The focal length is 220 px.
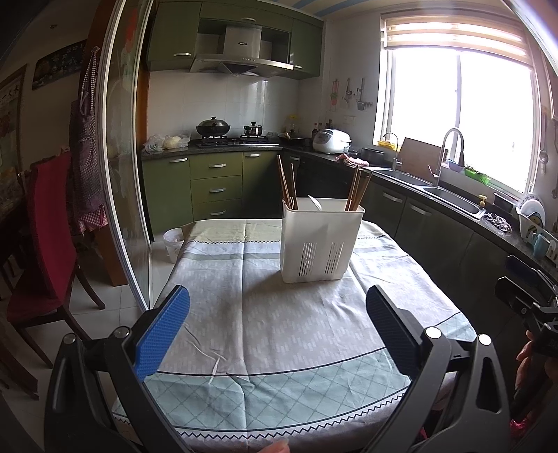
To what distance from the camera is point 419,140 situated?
1.271 metres

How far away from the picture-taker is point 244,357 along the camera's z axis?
266mm

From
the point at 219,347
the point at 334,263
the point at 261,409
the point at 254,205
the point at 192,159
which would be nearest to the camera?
the point at 261,409

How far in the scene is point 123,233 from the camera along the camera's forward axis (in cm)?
81.6

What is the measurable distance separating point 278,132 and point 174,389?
7.956 feet

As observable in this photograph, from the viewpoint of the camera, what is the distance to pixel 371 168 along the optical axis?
4.244 ft

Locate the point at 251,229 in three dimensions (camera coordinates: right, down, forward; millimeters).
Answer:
(-73, 3, 606)

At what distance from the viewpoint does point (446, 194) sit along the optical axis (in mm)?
1036

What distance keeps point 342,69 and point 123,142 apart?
2051 mm

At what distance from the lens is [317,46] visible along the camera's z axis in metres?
1.676

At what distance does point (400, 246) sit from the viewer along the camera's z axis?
103.3 centimetres

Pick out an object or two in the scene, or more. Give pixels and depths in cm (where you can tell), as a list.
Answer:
- red chair (45, 237)
- sliding glass door (126, 174)
- white plastic utensil holder (320, 240): 37.4 cm
- white bin (173, 244): 144.8 cm
- white spoon (315, 203): 39.8 cm

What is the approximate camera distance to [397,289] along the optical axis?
1.331 ft

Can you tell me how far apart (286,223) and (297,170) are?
4.952ft

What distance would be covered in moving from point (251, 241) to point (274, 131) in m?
2.157

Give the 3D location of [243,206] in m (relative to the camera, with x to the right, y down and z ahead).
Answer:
(-0.317, -0.209, 2.030)

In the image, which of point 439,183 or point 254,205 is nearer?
point 439,183

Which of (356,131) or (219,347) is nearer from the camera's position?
(219,347)
